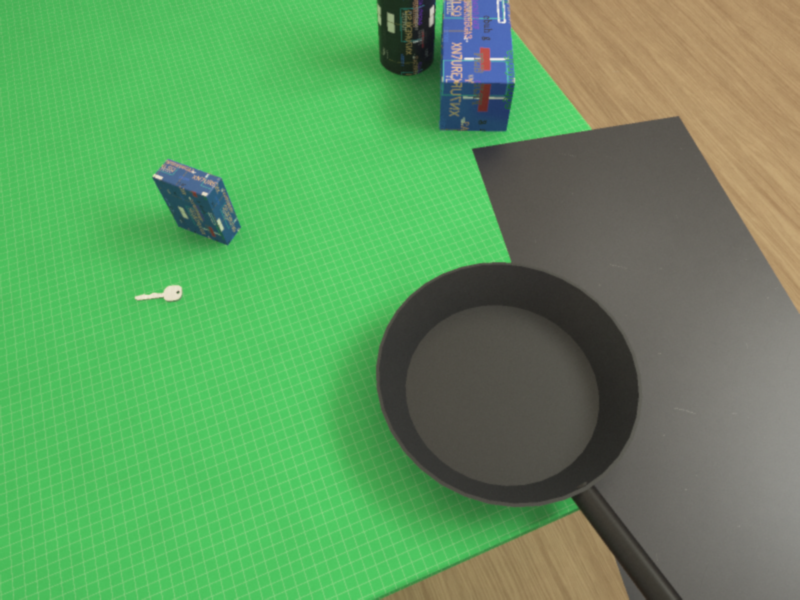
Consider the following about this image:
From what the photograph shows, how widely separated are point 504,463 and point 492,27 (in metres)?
0.527

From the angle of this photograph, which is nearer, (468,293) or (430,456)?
(430,456)

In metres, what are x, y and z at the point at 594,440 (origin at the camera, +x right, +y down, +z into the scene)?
(0.178, 0.128, 0.557)

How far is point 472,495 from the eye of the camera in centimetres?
50.0

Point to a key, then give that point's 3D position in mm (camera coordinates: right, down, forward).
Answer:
[167,294], at (-248, -6, 652)

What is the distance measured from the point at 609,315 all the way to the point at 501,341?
0.350ft

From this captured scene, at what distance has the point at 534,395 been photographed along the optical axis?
586 mm

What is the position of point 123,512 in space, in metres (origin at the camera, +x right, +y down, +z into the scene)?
(-0.245, 0.189, 0.541)

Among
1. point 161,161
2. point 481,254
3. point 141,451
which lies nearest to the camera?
point 141,451

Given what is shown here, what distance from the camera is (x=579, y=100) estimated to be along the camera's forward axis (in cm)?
165.7

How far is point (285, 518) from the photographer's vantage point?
53.6cm

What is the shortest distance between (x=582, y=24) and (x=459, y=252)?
1.460 metres

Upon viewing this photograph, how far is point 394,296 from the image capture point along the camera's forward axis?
650 millimetres

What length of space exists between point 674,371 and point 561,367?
11.2cm

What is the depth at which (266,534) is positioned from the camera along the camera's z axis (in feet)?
1.738

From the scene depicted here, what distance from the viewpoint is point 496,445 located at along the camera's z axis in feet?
1.844

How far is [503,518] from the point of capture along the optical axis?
0.533m
